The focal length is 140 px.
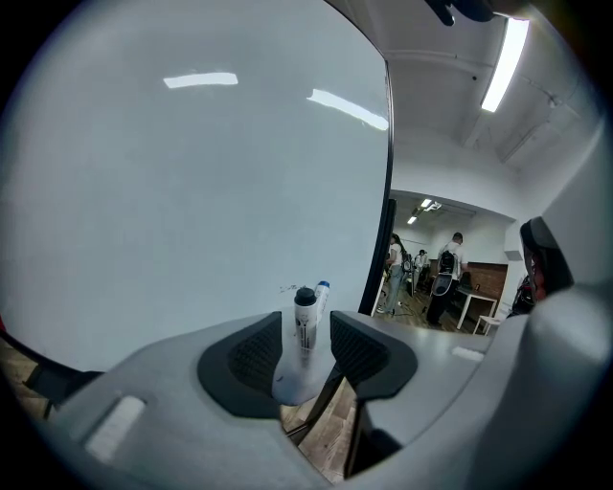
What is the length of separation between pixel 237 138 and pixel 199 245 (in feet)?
0.33

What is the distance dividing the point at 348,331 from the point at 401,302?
3.89 metres

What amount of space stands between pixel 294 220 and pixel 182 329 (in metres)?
0.16

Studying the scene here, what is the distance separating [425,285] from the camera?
10.847 feet

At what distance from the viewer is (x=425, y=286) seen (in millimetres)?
3305

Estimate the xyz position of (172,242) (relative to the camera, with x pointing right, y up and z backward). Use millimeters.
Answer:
(-105, 0, -91)

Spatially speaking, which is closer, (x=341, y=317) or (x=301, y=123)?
(x=341, y=317)

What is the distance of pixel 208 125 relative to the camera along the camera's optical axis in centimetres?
8.9

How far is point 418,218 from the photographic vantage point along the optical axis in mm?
3180

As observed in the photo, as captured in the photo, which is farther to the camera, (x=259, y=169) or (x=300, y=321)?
(x=259, y=169)

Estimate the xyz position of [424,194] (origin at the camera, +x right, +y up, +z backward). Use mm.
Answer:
(1931, 775, -1882)

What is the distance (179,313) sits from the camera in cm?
9.8

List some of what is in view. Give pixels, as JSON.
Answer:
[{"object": "cup", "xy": [296, 375]}]

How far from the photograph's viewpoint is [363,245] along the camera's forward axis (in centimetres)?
24.5

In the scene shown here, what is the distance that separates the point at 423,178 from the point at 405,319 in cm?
244.8

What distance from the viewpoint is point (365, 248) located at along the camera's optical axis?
0.822 ft

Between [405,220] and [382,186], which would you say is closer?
[382,186]

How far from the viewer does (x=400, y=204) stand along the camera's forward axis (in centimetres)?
341.0
